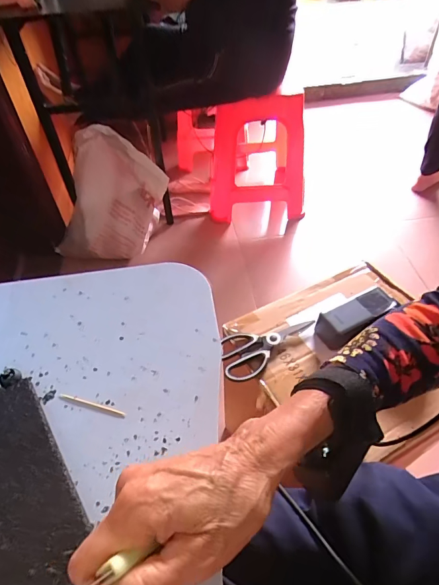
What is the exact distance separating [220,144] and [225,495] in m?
1.481

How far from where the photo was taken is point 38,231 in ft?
4.630

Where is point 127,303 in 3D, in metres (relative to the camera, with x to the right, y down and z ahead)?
(-0.094, 0.011, 0.385)

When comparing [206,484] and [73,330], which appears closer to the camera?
[206,484]

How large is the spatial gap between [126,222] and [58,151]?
13.81 inches

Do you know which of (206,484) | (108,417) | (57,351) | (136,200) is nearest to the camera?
(206,484)

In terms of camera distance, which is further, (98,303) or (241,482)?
(98,303)

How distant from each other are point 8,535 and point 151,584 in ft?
0.432

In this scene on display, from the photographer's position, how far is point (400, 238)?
5.897 feet

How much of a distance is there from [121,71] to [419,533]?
1.543 meters

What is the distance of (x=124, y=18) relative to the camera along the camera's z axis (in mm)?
1160

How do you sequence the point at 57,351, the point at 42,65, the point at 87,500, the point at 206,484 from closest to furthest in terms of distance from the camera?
1. the point at 206,484
2. the point at 87,500
3. the point at 57,351
4. the point at 42,65

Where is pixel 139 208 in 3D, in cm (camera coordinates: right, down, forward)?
(-28.8, -29.9, 135.9)

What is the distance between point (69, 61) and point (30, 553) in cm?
178.8

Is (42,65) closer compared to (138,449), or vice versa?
(138,449)

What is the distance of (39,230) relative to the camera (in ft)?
4.640

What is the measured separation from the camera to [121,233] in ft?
4.674

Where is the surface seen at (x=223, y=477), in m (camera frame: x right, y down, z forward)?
(0.002, 0.102, 0.204)

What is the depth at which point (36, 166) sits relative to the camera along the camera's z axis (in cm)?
133.1

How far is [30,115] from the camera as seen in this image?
4.319 feet

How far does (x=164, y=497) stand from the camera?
194mm

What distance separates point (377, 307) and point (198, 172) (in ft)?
5.213

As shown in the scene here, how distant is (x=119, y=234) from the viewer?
1428mm
